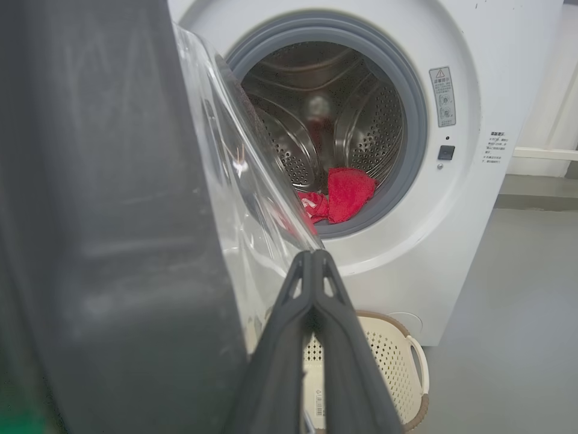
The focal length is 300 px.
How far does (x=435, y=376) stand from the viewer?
1.958 ft

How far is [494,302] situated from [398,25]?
0.78 m

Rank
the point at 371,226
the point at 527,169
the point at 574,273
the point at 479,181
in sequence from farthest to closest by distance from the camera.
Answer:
the point at 527,169
the point at 574,273
the point at 371,226
the point at 479,181

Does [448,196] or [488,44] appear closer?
[488,44]

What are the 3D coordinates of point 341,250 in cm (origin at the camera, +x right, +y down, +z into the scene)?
(9.9, 6.4, 54.5)

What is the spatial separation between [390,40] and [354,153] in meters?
0.44

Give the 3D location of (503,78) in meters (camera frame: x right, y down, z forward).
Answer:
(0.283, -0.185, 0.369)

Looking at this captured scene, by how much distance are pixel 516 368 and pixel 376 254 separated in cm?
45.0

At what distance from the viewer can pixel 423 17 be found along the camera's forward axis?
361 millimetres

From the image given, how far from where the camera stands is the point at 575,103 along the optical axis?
1.25m

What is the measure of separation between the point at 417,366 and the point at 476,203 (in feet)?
0.99

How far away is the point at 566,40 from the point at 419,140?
1323 millimetres

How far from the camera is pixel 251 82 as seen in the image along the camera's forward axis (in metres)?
0.76

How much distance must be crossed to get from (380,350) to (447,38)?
0.55 m

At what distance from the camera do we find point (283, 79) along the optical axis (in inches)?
29.35

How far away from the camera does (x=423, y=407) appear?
41.3 cm

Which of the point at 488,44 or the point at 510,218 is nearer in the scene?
the point at 488,44

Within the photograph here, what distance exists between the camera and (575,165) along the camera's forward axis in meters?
1.40

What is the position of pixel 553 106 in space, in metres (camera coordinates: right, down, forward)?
(1.190, -0.504, 1.223)

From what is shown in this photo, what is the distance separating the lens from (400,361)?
54.2 cm

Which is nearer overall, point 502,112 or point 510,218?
point 502,112

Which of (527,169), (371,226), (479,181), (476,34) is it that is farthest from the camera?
(527,169)

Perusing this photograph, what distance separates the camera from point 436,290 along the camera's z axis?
551 mm
